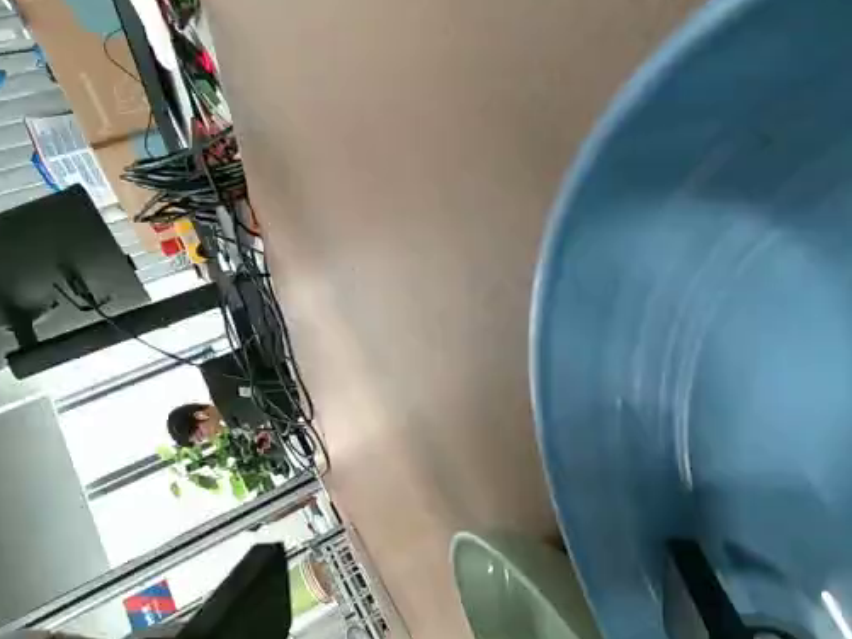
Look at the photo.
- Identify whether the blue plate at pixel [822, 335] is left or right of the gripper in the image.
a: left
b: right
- b: right
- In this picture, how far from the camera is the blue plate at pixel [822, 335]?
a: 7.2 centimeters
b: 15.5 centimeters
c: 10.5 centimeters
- c: 10.5 centimeters
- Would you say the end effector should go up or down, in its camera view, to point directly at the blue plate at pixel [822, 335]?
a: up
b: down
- a: up
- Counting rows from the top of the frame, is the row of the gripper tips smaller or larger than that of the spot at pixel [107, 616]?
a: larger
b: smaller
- b: smaller
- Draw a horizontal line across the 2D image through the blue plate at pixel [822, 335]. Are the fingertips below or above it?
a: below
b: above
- a: below
